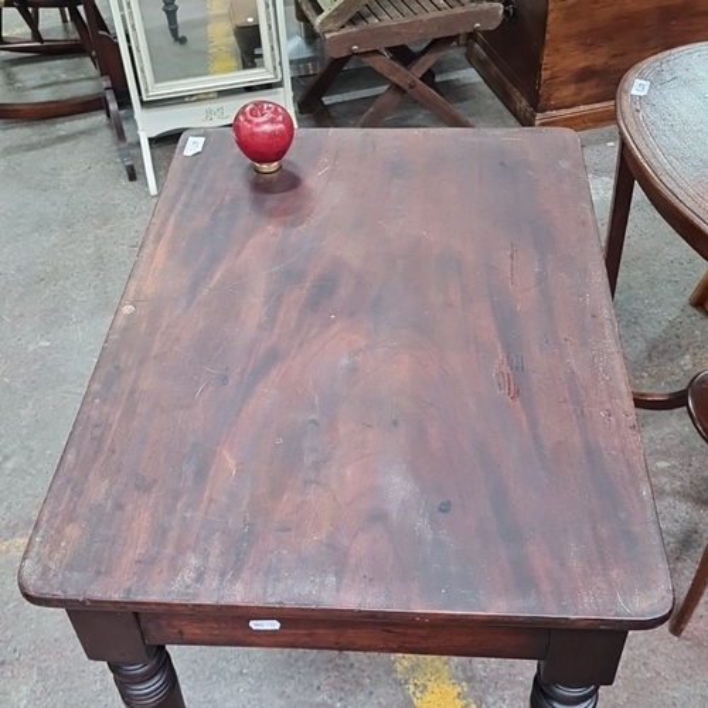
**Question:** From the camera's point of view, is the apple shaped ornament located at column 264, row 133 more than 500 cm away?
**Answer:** no

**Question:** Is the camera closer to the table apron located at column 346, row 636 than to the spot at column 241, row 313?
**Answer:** yes

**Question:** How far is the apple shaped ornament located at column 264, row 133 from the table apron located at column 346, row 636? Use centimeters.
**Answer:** Straight line: 88.0 cm.

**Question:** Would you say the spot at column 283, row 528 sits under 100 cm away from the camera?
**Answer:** no

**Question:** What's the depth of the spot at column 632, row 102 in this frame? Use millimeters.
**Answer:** It's 2207 mm away.

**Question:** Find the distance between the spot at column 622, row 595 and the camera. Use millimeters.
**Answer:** It's 1582 mm away.

